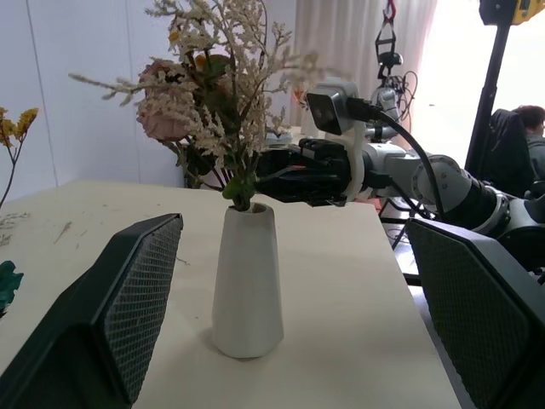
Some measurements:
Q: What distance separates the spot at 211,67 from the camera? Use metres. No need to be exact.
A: About 0.24 m from the camera.
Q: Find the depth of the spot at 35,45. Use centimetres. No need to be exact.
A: Depth: 77 cm.
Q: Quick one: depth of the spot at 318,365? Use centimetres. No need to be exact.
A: The camera is 31 cm from the spot at 318,365.
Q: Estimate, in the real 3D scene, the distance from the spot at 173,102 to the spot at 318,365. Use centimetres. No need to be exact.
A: Just about 26 cm.
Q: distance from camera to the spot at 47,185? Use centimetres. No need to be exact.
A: The depth is 84 cm.
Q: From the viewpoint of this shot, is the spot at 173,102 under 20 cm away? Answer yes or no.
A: no
